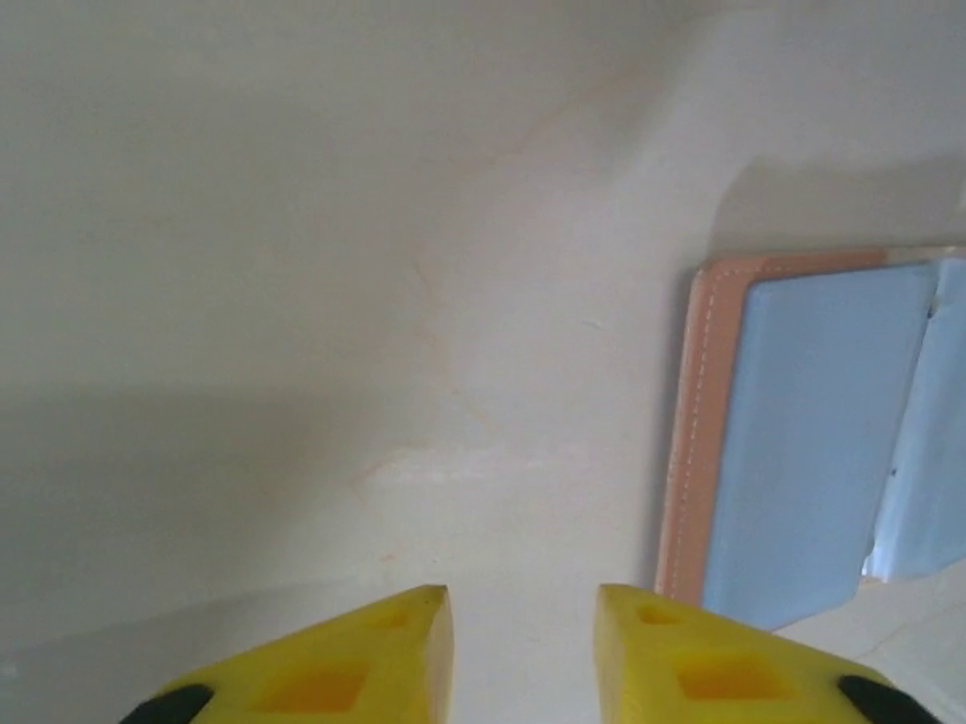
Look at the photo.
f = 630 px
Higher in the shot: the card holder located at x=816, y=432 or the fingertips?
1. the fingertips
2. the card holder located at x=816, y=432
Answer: 2
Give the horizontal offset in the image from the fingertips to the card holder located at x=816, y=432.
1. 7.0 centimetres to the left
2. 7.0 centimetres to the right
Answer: 2
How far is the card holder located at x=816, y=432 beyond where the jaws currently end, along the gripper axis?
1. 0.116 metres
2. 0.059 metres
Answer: 2
